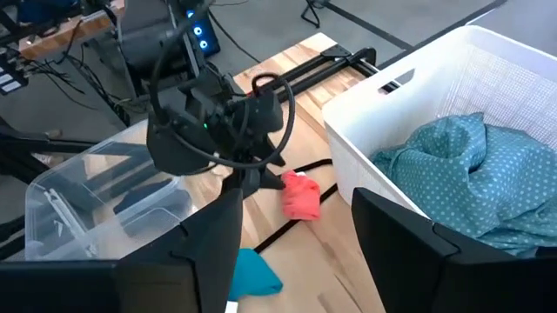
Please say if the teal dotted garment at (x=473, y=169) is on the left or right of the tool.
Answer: right
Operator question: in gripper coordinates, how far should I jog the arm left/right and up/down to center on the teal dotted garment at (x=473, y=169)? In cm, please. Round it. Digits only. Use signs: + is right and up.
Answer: (22, -8)
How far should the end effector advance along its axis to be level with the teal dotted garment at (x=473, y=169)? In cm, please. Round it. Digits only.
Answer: 20
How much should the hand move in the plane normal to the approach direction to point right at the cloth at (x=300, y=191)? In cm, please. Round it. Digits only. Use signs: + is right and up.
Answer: (3, -19)
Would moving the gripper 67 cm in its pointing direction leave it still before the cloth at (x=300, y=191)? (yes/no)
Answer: no
